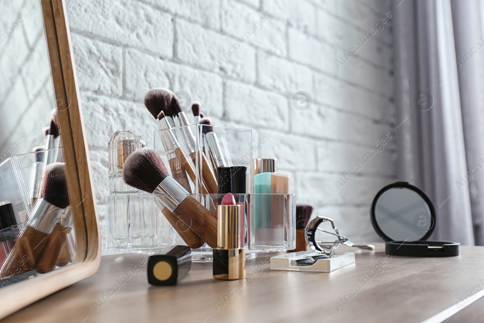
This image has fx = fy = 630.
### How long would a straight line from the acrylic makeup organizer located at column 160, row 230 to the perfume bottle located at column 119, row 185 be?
6.9 cm

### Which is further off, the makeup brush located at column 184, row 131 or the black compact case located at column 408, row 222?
The black compact case

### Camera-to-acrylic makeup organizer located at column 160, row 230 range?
55.7 cm

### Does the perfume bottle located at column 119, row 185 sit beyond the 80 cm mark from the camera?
No

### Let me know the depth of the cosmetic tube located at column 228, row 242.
48.0 cm

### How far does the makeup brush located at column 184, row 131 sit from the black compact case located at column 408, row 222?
27.7 cm

